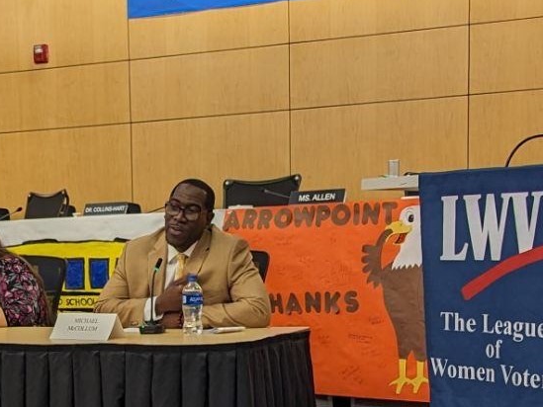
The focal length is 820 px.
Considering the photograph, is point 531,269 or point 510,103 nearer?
point 531,269

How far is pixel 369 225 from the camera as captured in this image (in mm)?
3544

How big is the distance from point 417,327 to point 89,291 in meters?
1.58

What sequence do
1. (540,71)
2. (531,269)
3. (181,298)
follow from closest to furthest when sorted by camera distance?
(531,269) → (181,298) → (540,71)

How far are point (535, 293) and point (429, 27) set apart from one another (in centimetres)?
488

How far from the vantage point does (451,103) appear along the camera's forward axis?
19.4ft

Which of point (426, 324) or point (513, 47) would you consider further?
point (513, 47)

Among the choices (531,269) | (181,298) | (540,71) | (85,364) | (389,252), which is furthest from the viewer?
(540,71)

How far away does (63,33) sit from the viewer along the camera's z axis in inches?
249

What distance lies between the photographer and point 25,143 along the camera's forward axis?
6438 millimetres

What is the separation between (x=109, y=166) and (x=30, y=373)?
4497mm

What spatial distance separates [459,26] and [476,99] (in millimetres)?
506

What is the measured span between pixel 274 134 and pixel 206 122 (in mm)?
520

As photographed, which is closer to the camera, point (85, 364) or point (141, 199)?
point (85, 364)

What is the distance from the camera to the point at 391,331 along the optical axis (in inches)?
136

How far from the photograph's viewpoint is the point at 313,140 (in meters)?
6.12

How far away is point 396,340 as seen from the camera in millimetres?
3453

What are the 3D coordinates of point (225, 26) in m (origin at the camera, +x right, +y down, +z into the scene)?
(-0.36, -1.32, 6.15)

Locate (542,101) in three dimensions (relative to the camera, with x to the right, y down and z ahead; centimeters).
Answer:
(172, -67, 580)

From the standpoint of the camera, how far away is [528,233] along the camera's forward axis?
127 cm

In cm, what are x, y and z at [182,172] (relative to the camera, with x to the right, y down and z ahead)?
(-69, -24, 626)

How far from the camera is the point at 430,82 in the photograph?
594 cm

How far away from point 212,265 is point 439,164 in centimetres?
354
